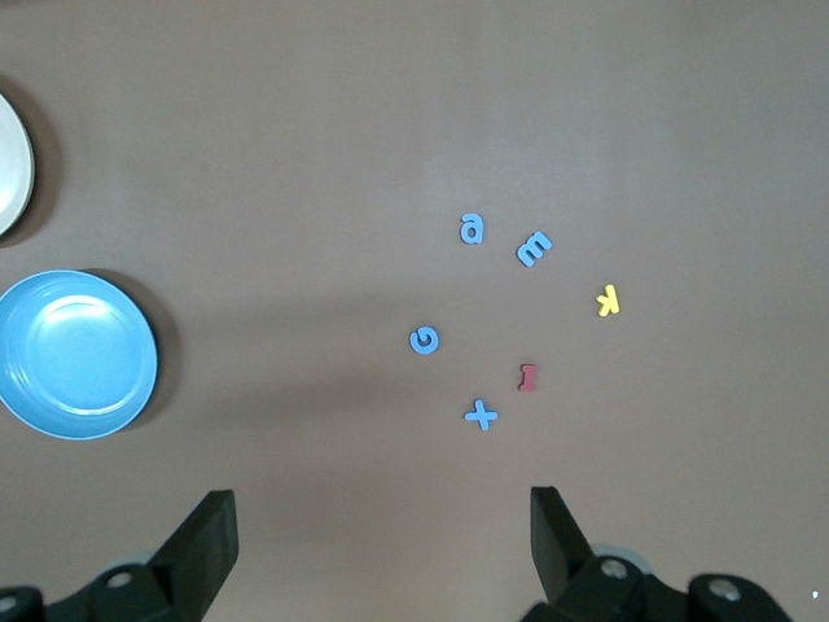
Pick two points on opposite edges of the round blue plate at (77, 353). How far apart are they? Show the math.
Actual size ≈ 19.8 cm
Edges: (79, 271), (79, 439)
Size in the image = 439 - 271 = 168 px
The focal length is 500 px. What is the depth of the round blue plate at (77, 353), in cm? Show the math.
Distance from the camera = focal length × actual size / size in the image = 500 × 19.8 / 168 = 58.9 cm
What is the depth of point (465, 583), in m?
0.626
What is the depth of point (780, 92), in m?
0.541
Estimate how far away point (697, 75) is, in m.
0.540
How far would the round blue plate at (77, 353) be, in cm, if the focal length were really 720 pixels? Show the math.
Distance from the camera = focal length × actual size / size in the image = 720 × 19.8 / 168 = 84.9 cm
